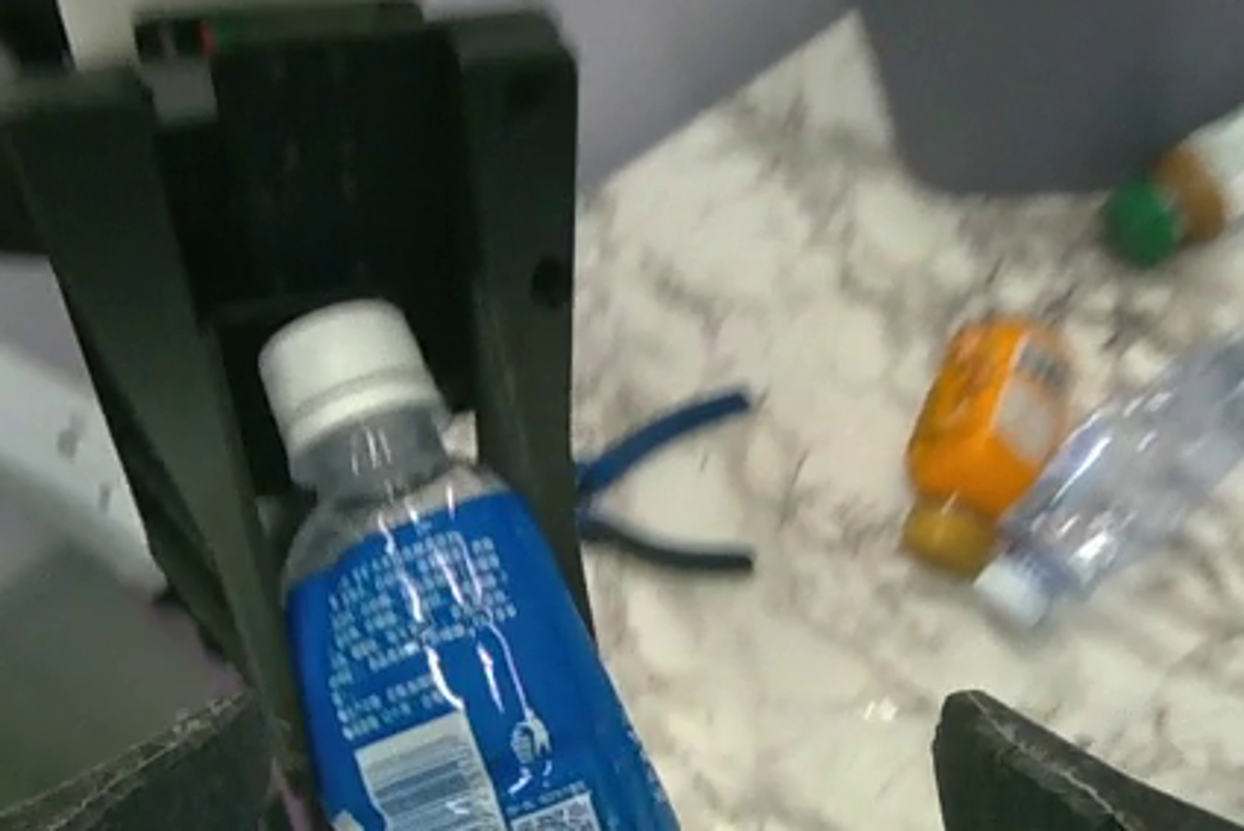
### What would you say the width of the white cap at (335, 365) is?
About 28 millimeters

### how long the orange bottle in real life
About 122 millimeters

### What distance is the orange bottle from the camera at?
About 517 millimeters

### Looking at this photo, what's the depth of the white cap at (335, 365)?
About 208 millimeters

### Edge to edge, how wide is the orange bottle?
About 64 millimeters

